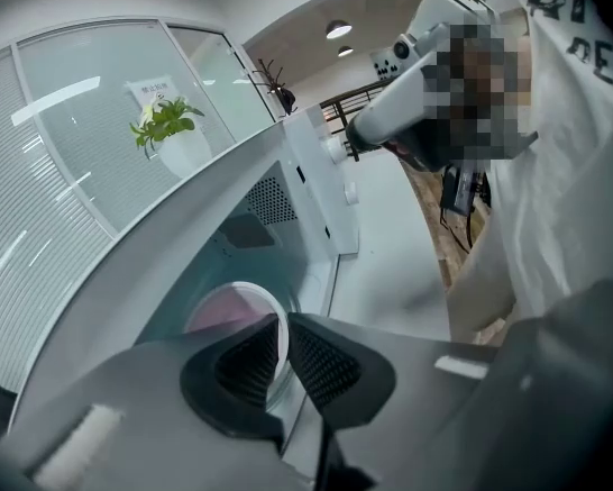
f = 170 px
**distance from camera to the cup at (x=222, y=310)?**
0.122 m

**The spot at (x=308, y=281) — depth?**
0.263 m

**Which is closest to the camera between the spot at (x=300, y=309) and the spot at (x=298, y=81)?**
the spot at (x=300, y=309)

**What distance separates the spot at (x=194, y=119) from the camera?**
0.187 m

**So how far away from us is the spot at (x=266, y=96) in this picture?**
1.551 m

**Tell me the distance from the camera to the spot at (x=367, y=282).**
0.274 m

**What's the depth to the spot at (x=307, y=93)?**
2.204 m

